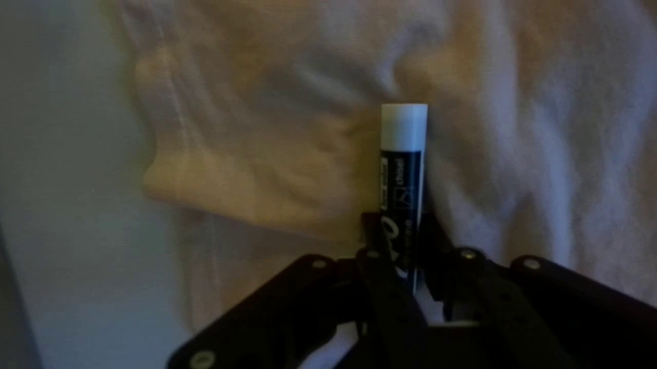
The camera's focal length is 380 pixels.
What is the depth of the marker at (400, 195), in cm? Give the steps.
True size ≈ 1.7 cm
Endpoints: (380, 195), (423, 197)
Size in the image = √((423 − 380)² + (197 − 195)²) = 43 px
Depth = focal length × true size ÷ size in the image = 380 × 1.7 ÷ 43 = 15.0 cm
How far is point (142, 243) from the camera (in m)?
0.231
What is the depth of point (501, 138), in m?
0.148
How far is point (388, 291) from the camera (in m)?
0.099
